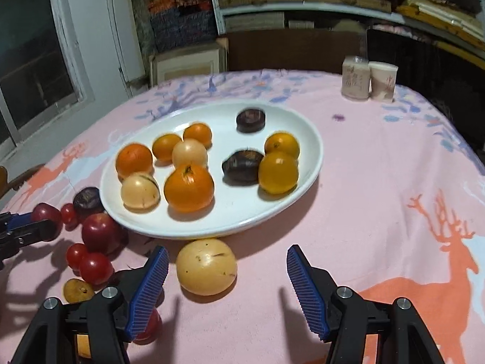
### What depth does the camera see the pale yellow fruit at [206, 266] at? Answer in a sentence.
Looking through the camera, the pale yellow fruit at [206, 266] is about 13.4 cm away.

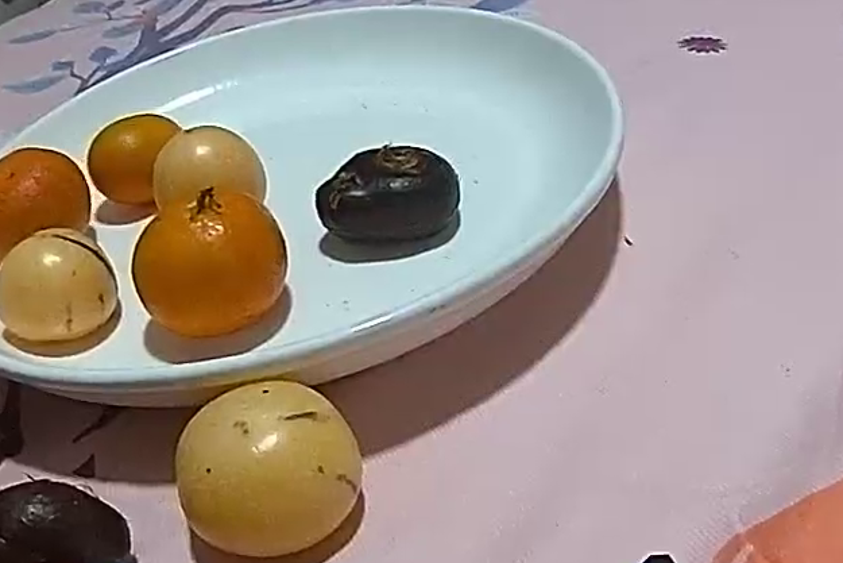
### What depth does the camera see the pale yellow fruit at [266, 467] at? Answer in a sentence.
Looking through the camera, the pale yellow fruit at [266, 467] is about 17.5 cm away.

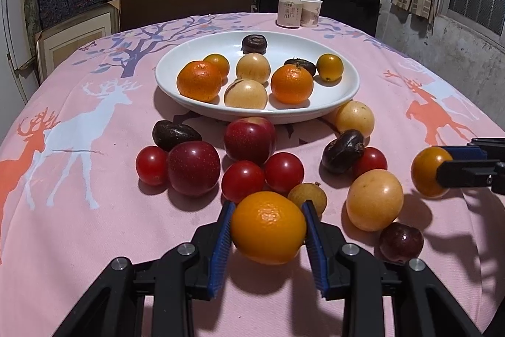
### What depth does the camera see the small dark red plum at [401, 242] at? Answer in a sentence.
Looking through the camera, the small dark red plum at [401, 242] is about 11.2 cm away.

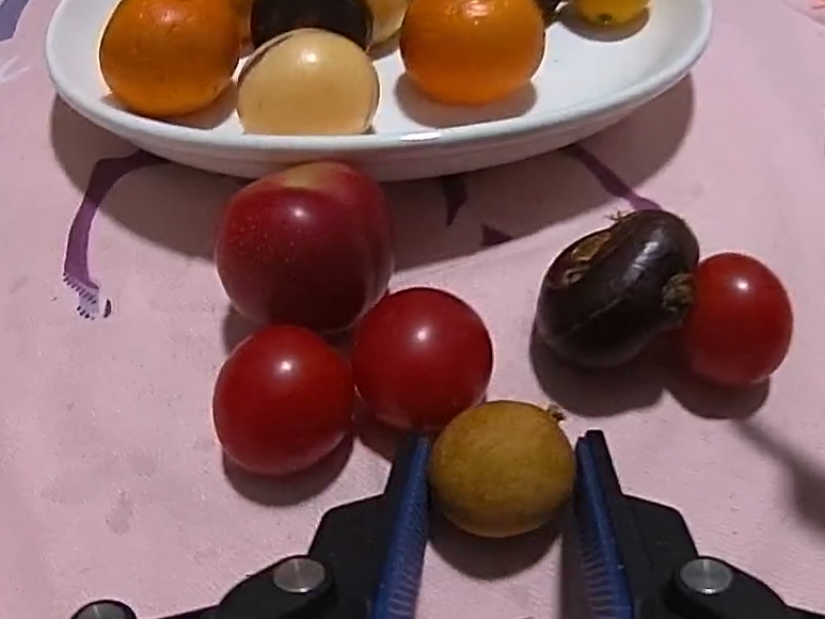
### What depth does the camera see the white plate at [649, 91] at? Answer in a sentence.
Looking through the camera, the white plate at [649, 91] is about 17.3 cm away.

